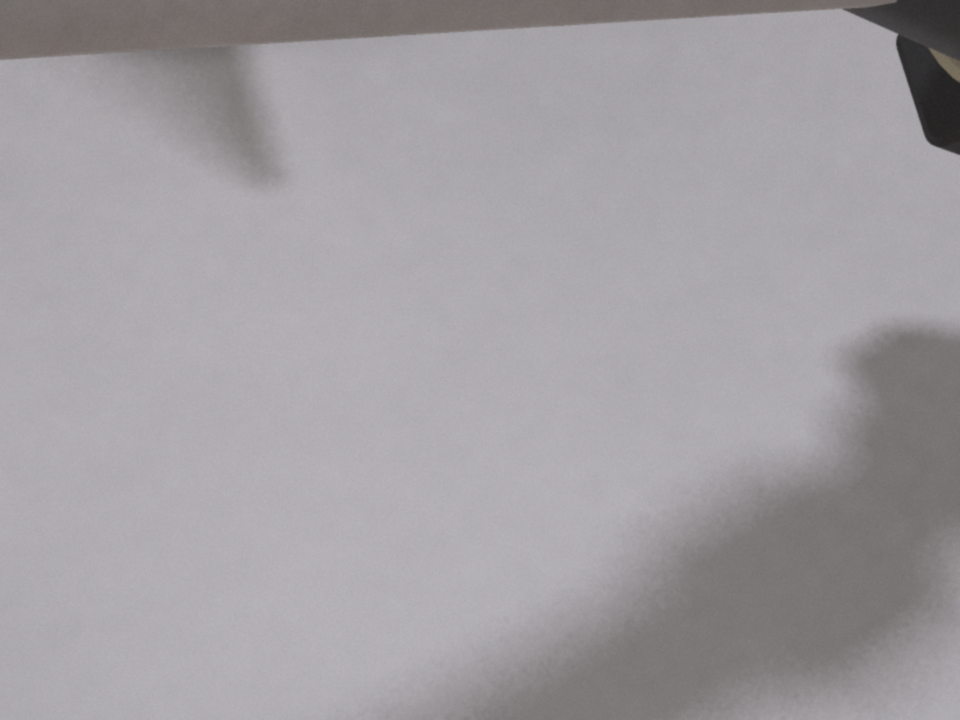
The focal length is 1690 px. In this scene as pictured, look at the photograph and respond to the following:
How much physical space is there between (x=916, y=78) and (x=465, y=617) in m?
0.21

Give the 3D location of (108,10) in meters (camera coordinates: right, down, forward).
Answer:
(-0.052, -0.049, 0.237)

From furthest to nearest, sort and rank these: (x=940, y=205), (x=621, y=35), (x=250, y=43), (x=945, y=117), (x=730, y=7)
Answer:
(x=621, y=35)
(x=940, y=205)
(x=945, y=117)
(x=730, y=7)
(x=250, y=43)

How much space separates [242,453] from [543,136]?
0.791 ft

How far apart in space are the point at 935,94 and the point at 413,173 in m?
0.26

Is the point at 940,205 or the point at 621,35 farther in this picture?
the point at 621,35

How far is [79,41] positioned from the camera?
242mm

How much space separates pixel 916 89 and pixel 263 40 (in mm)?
294

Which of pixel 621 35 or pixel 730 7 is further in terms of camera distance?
pixel 621 35

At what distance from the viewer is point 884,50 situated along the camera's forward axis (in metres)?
0.81

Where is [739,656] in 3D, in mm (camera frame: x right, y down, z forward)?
(76, 87, 496)

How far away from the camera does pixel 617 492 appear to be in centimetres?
55.2

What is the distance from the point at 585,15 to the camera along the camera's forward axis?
306 millimetres

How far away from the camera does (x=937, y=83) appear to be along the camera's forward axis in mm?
503

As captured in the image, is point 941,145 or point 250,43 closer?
point 250,43

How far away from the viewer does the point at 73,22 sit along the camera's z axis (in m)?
0.24

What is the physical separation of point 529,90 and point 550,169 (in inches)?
2.76

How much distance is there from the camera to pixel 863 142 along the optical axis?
73.9 centimetres

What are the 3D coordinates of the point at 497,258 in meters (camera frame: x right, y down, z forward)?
(0.007, -0.040, 0.660)

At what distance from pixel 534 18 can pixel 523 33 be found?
0.53 metres

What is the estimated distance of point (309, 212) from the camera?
68.3 centimetres

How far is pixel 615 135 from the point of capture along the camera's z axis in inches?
29.10

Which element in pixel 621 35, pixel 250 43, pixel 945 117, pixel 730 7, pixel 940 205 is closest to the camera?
pixel 250 43
